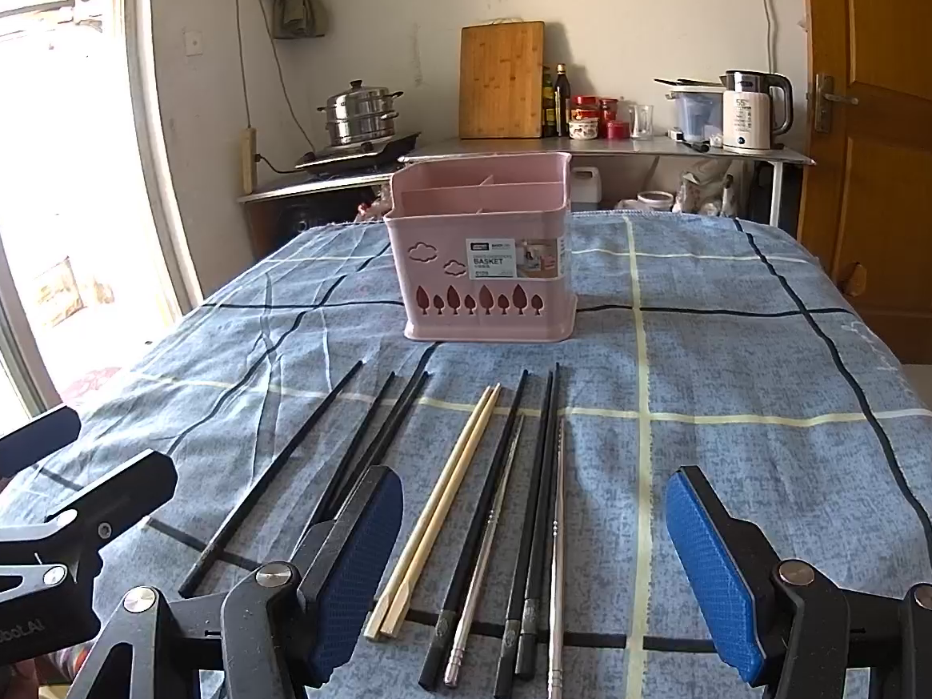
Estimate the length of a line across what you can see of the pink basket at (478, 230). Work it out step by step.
Actual size ≈ 14.4 cm
Edges: (393, 253), (568, 246)
Size in the image = √((568 - 393)² + (253 - 246)²) = 175 px
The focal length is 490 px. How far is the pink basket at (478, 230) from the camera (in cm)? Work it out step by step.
Distance from the camera = focal length × actual size / size in the image = 490 × 14.4 / 175 = 40.3 cm
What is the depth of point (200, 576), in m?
0.207
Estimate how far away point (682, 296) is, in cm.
45.6
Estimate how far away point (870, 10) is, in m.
0.941
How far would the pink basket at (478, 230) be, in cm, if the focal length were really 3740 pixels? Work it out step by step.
Distance from the camera = focal length × actual size / size in the image = 3740 × 14.4 / 175 = 307.7 cm
